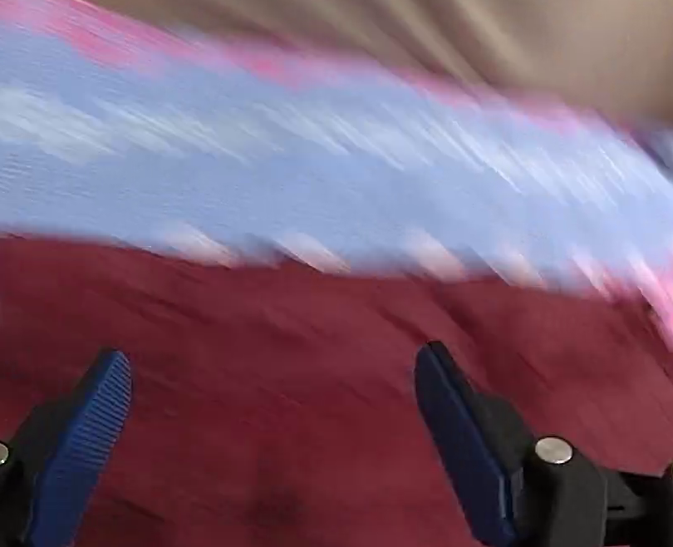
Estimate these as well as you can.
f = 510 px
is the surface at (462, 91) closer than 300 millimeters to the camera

No.

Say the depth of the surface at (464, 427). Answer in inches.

3 inches.

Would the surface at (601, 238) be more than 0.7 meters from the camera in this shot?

No.

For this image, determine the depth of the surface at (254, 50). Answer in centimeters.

51 centimeters.

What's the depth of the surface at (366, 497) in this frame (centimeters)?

20 centimeters.

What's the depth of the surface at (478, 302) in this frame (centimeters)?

32 centimeters.

